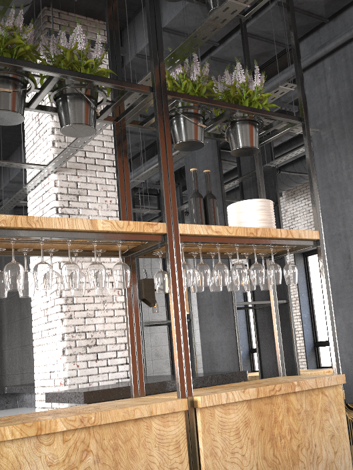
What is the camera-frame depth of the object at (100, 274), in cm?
357.9
